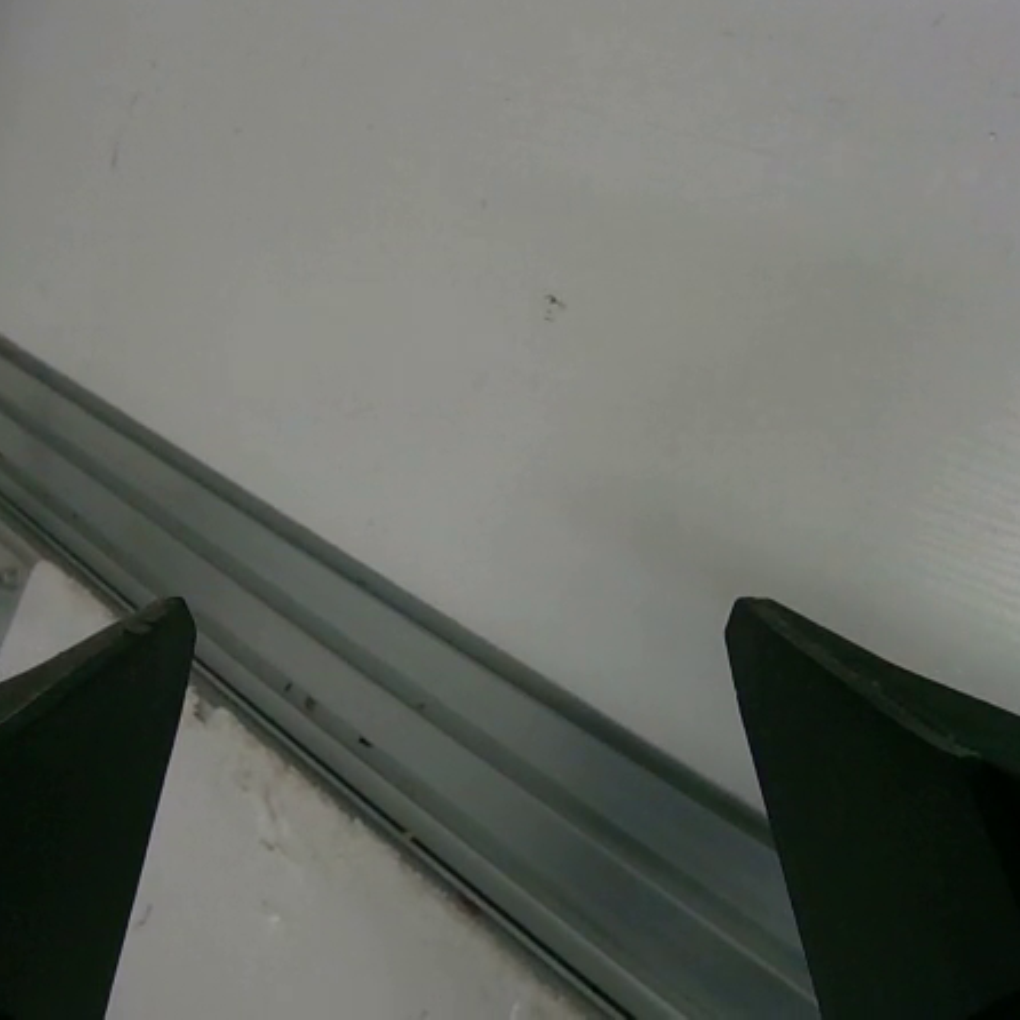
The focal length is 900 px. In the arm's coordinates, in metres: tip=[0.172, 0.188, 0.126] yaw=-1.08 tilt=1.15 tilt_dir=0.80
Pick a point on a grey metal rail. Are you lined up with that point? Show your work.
Grey metal rail: pixel (602, 849)
Where the gripper would land if it went straight down: (730, 642)
Gap right in the picture ~ -0.044 m
Gap up in the picture ~ -0.061 m
Picture right, in the arm's axes = (cos(yaw), sin(yaw)) = (cos(-1.08), sin(-1.08)) = (0.471, -0.882)
Picture up, in the arm's axes = (-sin(yaw), cos(yaw)) = (0.882, 0.471)
Move = gap right * picture right + gap up * picture up = -0.044 * (0.471, -0.882) + (-0.061) * (0.882, 0.471) = (-0.075, 0.010) m
New position = tip + move = (0.172, 0.188) + (-0.075, 0.010) = (0.097, 0.198) m
Distance to move = sqrt((-0.075)**2 + 0.010**2) = 0.076 m
Lined up (within 0.02 m)? 0.076 >= 0.02, so no
